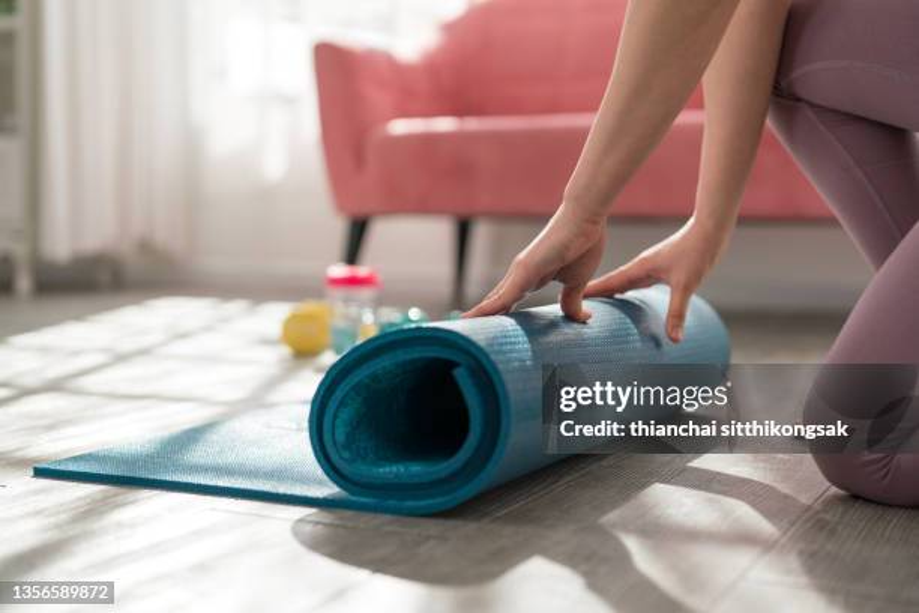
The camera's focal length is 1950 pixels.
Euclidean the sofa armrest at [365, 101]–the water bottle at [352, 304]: 0.84 m
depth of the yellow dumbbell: 3.49 m
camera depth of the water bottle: 3.63 m
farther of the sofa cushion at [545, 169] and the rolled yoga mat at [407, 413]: the sofa cushion
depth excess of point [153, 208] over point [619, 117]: 2.82 m
